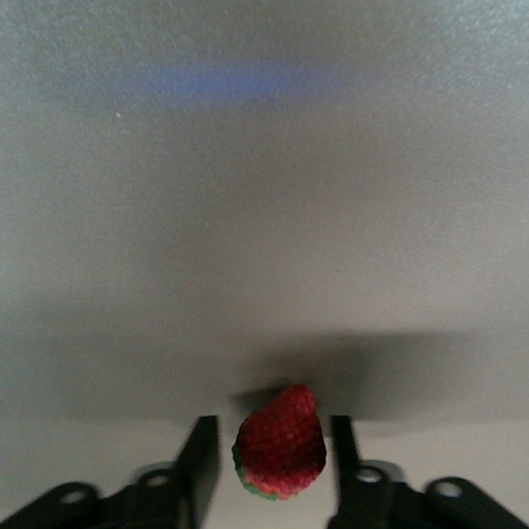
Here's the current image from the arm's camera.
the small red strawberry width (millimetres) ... 31
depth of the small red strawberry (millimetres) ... 143
